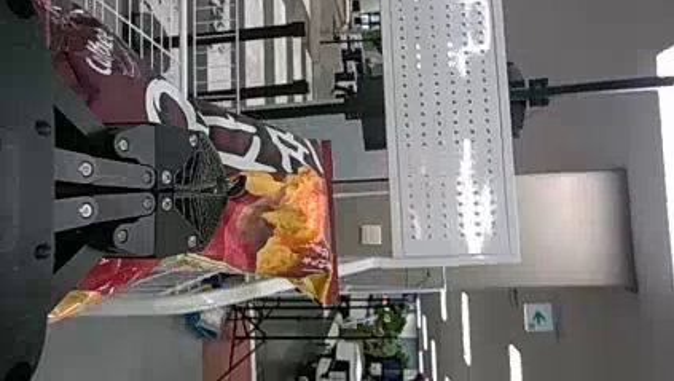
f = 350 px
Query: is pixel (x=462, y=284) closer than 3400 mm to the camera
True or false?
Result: true
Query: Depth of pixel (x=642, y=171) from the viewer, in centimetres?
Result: 190.4 cm
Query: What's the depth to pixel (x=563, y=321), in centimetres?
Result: 273.8 cm
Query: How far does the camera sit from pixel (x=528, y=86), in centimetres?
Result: 143.1 cm
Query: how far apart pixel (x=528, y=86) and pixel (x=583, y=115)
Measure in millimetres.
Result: 1412 mm
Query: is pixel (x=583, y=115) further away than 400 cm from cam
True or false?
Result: false
